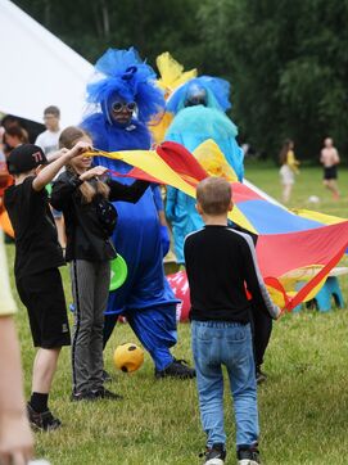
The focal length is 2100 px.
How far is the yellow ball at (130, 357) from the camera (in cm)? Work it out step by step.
Edge pixels: (112, 357), (144, 357)
True span ≈ 23.2 cm
Span in the image = 144 - 112 = 32 px
Distance = focal length * true span / span in the image = 2100 * 23.2 / 32 = 1522.5 cm
